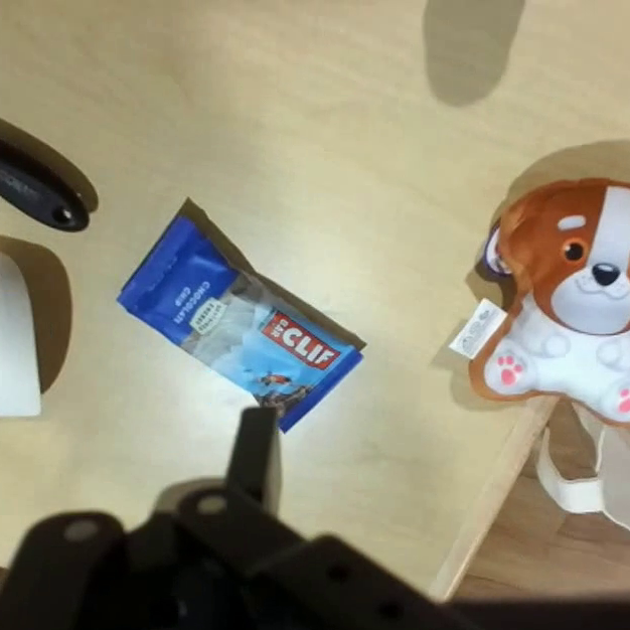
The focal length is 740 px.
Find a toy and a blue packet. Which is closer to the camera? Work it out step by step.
Toy: at (597, 243), depth: about 37.3 cm
Blue packet: at (199, 298), depth: about 43.2 cm
Depths: 37.3 < 43.2
Answer: toy
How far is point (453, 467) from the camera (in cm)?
49.9
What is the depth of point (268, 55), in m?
0.391
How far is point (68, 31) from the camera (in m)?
0.390
